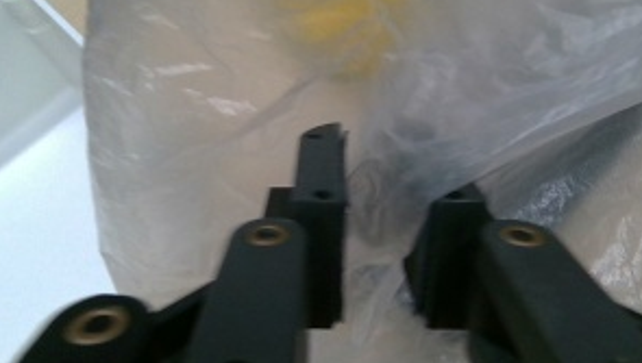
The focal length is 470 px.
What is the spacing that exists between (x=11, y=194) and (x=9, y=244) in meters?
0.04

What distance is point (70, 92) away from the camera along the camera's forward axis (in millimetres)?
352

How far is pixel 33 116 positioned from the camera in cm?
34.8

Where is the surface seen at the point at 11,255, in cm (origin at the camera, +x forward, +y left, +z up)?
(29.6, 19.1, -4.6)

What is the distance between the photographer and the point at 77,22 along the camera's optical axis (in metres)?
0.40

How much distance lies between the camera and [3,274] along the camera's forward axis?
0.952 feet

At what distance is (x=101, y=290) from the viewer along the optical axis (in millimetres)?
268

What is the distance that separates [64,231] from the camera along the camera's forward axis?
0.970 feet

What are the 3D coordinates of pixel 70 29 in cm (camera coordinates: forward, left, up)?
(26.2, 13.9, 8.5)

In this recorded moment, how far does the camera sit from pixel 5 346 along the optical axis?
265 mm

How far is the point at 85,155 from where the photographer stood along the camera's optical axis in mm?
324

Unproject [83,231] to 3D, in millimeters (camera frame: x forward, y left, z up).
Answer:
(292, 145, -30)

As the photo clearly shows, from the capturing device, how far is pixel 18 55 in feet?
1.05
